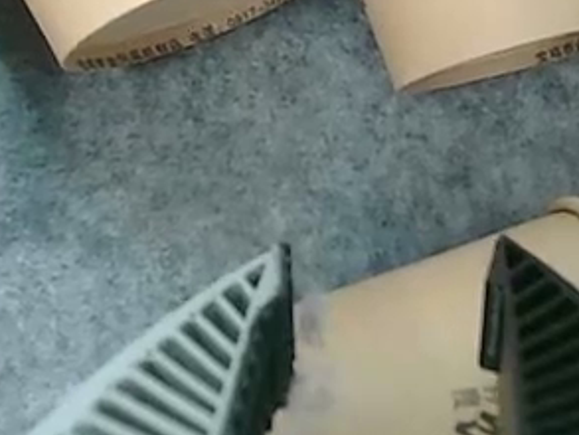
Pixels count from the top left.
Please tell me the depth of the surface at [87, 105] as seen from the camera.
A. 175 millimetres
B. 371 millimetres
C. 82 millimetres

A. 175 millimetres

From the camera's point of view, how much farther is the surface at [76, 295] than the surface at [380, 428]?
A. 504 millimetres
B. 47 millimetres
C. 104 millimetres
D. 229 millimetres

B. 47 millimetres

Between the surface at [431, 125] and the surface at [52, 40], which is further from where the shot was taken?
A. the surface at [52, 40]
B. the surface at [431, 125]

B. the surface at [431, 125]

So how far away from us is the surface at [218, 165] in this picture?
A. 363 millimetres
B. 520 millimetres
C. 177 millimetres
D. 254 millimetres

C. 177 millimetres

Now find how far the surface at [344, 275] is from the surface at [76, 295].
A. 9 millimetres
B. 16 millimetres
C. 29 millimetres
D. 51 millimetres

D. 51 millimetres

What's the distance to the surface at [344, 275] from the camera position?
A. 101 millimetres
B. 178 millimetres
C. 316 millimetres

B. 178 millimetres

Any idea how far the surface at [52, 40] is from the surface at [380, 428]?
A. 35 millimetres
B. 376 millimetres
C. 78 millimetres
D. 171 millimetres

C. 78 millimetres

